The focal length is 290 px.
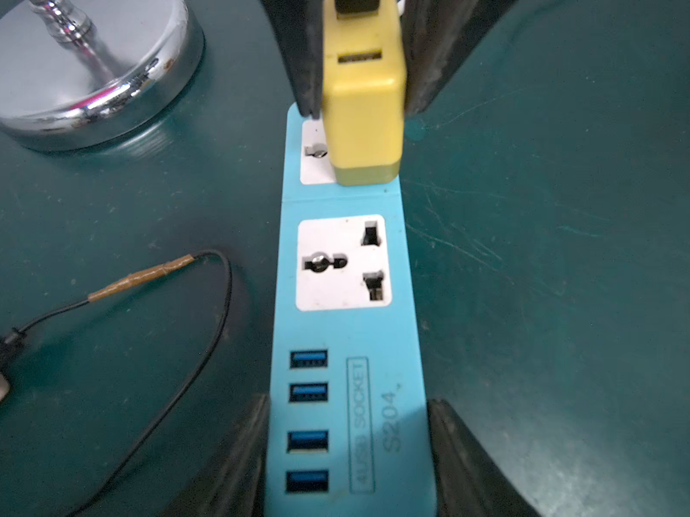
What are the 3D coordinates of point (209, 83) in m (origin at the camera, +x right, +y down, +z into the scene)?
(-0.089, -0.108, 0.190)

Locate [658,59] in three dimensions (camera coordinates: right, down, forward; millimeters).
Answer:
(178, -106, 158)

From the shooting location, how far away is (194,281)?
0.458 feet

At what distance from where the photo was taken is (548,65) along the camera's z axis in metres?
0.164

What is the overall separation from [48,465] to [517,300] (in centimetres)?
19.9

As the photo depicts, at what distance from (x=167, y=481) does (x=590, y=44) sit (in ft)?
0.972

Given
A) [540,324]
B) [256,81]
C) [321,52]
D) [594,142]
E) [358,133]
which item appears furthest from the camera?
[256,81]

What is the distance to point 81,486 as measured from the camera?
11.4cm

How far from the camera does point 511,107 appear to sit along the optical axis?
0.513 feet

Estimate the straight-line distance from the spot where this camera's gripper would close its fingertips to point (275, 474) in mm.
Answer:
29

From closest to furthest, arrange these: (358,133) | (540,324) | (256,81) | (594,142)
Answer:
(358,133), (540,324), (594,142), (256,81)

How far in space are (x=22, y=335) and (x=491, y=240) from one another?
0.219 metres

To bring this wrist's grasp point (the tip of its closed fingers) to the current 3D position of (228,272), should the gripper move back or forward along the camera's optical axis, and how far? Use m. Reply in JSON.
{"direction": "forward", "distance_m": 0.041}

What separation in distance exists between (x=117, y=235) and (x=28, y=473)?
9.8 cm

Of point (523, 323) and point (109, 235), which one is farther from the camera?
point (109, 235)

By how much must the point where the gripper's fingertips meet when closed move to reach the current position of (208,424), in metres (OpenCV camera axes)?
(-0.056, 0.013, 0.021)

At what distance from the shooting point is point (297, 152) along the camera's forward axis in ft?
0.371

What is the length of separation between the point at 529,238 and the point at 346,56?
0.351 feet

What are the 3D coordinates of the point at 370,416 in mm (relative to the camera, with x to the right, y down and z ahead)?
(7, 39, 77)

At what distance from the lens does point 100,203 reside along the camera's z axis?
0.165 m

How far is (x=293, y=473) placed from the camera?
7.6 cm

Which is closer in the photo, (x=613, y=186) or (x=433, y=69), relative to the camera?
(x=433, y=69)

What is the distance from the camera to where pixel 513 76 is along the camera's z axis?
0.164 m

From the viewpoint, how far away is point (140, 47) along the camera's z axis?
18.0 cm

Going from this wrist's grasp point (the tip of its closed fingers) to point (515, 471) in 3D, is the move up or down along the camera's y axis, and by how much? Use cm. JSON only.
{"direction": "down", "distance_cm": 2.1}

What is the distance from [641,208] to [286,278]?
0.161m

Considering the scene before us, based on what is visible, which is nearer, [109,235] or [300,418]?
[300,418]
